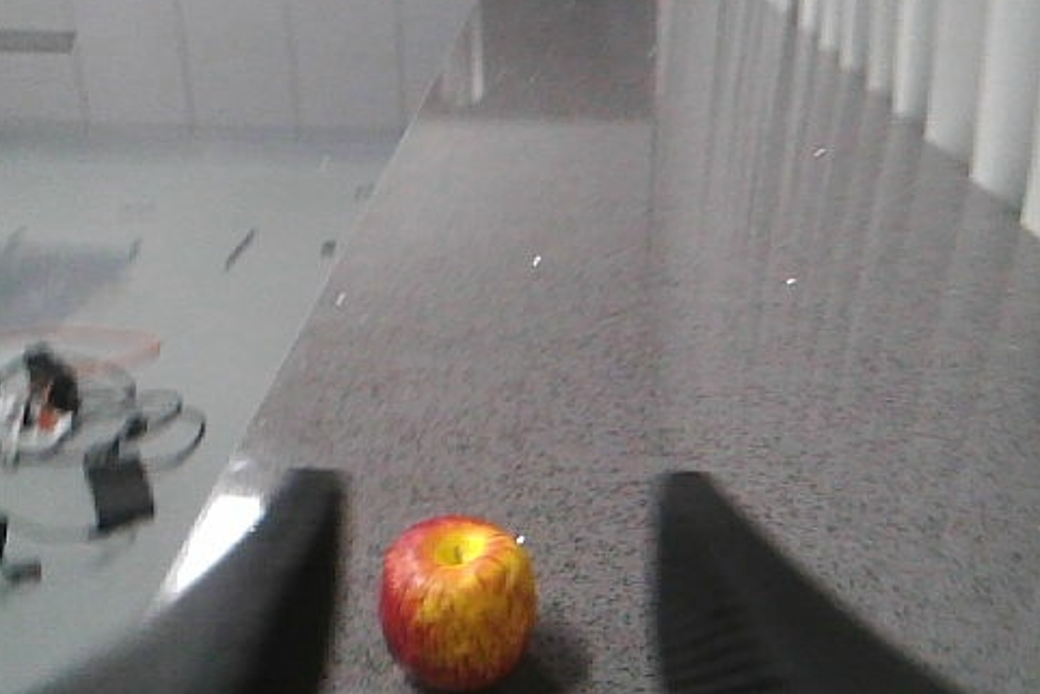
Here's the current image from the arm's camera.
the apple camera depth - 46.0 centimetres.
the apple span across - 6.8 centimetres.
